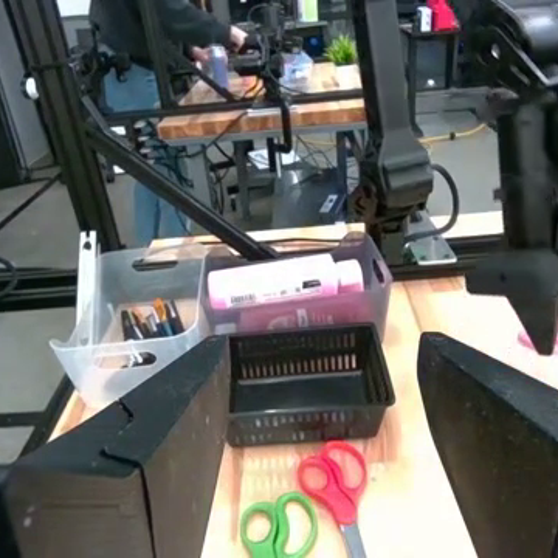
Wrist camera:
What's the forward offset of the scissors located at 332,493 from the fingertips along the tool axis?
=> 20.7 centimeters
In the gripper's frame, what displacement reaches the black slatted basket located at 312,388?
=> 1.4 centimeters to the right; 22.3 centimeters down; 33.1 centimeters forward
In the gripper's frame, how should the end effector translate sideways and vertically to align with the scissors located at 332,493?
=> 2.4 centimeters to the right; 23.7 centimeters down
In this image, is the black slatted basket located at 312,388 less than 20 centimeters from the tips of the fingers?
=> no
